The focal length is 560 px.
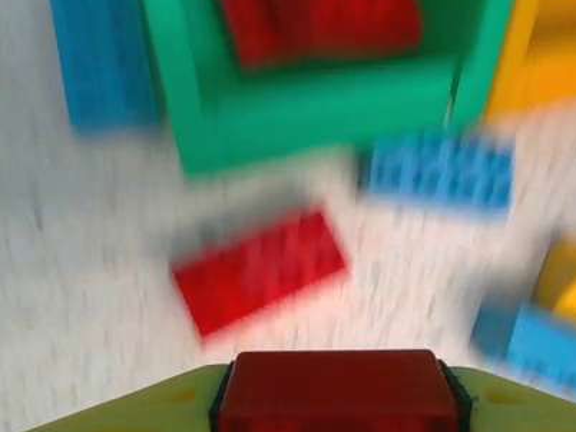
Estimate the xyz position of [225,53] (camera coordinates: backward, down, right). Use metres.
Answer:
(-0.234, -0.069, -0.026)

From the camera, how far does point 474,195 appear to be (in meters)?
0.228

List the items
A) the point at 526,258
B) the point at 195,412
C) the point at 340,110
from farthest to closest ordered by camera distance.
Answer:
the point at 526,258 > the point at 340,110 > the point at 195,412

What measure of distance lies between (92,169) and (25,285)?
0.050 meters

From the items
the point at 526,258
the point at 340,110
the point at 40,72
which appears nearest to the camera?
the point at 340,110

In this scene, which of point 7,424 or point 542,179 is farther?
point 542,179

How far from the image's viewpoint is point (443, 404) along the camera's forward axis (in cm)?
7.5

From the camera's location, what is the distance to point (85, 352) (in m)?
0.218

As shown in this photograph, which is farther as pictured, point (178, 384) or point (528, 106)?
point (528, 106)

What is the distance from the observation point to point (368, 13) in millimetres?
215

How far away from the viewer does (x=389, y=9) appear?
0.219 metres

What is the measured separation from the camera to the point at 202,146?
0.197 meters

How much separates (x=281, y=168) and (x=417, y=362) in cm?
15.8

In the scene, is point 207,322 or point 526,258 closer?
point 207,322

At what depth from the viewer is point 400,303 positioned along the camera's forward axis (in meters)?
0.239

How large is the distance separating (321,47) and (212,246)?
3.58 inches

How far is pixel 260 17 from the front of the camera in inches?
8.78

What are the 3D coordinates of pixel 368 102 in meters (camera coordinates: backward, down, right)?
(-0.202, -0.042, 0.030)

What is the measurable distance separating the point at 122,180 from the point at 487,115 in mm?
149

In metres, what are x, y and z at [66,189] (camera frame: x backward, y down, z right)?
(-0.223, -0.011, -0.086)

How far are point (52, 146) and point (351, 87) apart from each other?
0.119 metres

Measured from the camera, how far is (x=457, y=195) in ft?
0.742

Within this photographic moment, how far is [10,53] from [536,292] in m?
0.245
